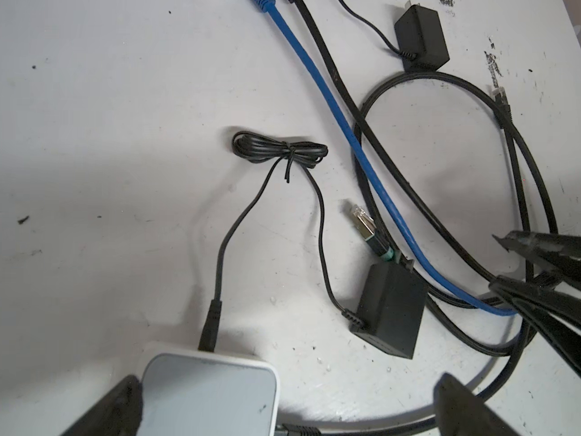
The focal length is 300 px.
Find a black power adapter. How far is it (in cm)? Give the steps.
Pixel: (391, 304)
Endpoints: (360, 298), (421, 317)
Span in pixels = sqrt((421 - 360)^2 + (317 - 298)^2) = 64 px
Physical span ≈ 4.2 cm
Distance from the camera = focal length * physical span / span in pixels = 300 * 4.2 / 64 = 19.7 cm
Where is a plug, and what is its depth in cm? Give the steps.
Pixel: (421, 41)
Endpoints: (411, 5), (428, 69)
Span in pixels = sqrt((428 - 411)^2 + (69 - 5)^2) = 66 px
Physical span ≈ 5.8 cm
Distance from the camera = focal length * physical span / span in pixels = 300 * 5.8 / 66 = 26.4 cm
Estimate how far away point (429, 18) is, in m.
0.281
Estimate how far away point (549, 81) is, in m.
0.422
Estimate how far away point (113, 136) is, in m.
0.168
